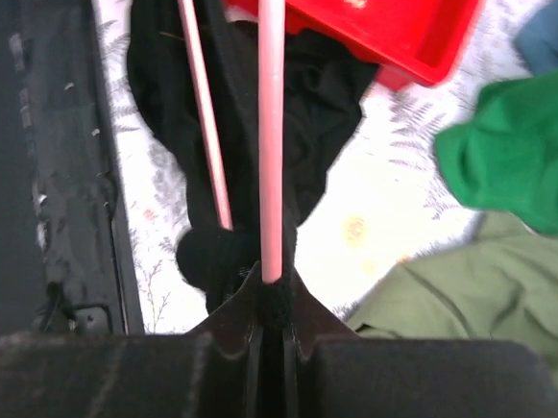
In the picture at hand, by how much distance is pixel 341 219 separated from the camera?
407mm

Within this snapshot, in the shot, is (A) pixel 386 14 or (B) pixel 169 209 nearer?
(B) pixel 169 209

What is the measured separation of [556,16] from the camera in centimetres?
45.1

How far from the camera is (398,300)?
380 mm

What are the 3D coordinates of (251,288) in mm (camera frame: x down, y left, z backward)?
(23, 8, -109)

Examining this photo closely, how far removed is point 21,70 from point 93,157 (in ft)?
0.34

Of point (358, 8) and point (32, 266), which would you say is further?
point (358, 8)

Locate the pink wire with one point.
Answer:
[272,130]

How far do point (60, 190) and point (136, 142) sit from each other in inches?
3.42

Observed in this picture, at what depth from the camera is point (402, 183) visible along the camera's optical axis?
1.382 feet

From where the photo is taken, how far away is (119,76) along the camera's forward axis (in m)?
0.38

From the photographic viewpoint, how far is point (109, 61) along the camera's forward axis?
376 millimetres

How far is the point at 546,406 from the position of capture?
3.0 cm

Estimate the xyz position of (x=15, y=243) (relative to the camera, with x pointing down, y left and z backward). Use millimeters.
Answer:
(33, 250, -354)

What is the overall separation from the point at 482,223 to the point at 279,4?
0.40 metres

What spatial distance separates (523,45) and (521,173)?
154mm

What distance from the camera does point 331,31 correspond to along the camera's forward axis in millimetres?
340

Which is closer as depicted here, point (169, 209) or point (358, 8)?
point (169, 209)
